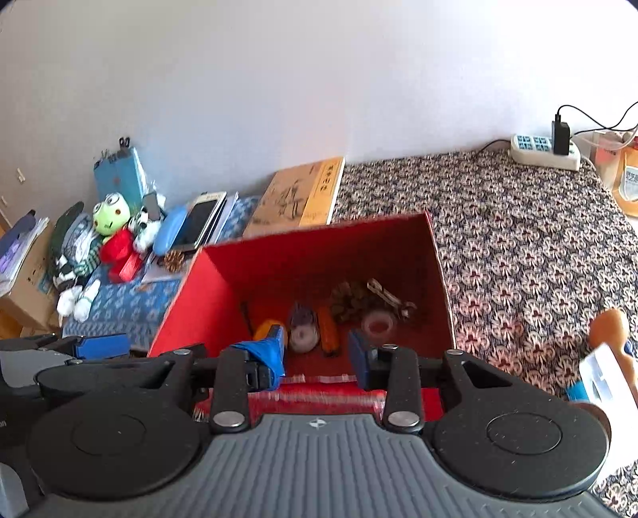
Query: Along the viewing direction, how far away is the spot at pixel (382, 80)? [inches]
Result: It's roughly 20.6 inches from the lens.
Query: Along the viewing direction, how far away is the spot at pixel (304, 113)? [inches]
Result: It's roughly 24.0 inches from the lens.
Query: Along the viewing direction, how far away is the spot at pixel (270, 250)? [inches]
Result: It's roughly 14.2 inches from the lens.
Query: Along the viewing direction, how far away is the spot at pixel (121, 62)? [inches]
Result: It's roughly 20.9 inches from the lens.
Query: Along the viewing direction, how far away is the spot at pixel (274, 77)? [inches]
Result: It's roughly 21.9 inches from the lens.
